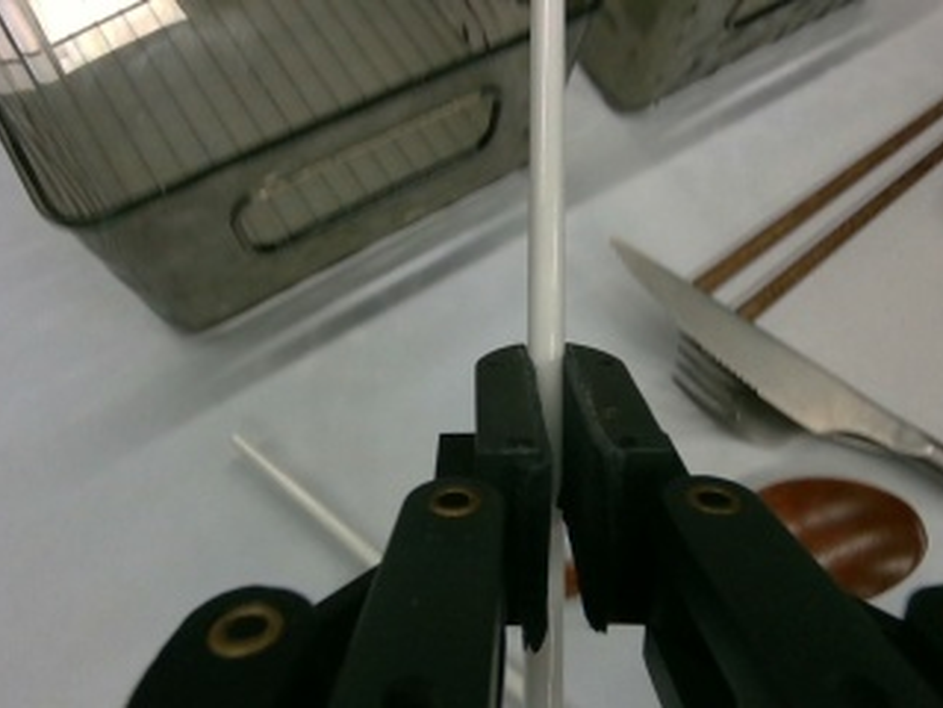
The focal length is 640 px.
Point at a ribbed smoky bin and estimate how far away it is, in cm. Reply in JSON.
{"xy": [234, 160], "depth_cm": 14.7}
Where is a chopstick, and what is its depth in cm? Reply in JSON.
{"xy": [767, 296], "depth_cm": 23.9}
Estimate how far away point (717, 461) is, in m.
0.220
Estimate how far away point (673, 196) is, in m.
0.248
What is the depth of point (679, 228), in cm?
24.4
